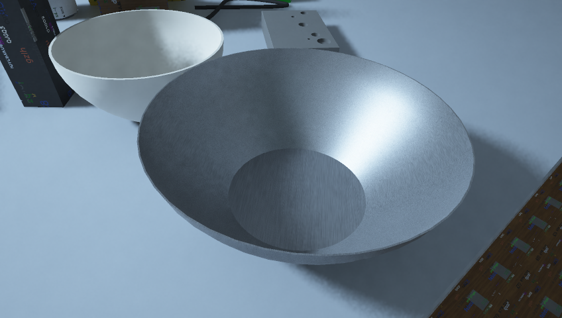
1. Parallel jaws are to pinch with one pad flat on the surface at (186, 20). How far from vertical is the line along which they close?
about 85 deg
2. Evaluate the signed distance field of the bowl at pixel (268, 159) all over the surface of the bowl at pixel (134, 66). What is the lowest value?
about 1 cm
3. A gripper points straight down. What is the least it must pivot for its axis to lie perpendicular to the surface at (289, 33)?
about 0 deg
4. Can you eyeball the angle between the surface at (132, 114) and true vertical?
about 35 deg
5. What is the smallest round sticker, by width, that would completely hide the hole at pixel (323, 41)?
about 2 cm
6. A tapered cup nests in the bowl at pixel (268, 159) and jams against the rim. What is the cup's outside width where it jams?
about 23 cm
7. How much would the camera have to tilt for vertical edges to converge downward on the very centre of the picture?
about 48 deg
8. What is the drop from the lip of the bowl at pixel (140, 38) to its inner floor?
about 7 cm
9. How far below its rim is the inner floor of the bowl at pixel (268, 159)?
about 8 cm
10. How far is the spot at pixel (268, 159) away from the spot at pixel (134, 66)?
about 22 cm
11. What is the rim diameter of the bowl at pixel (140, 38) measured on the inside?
about 16 cm
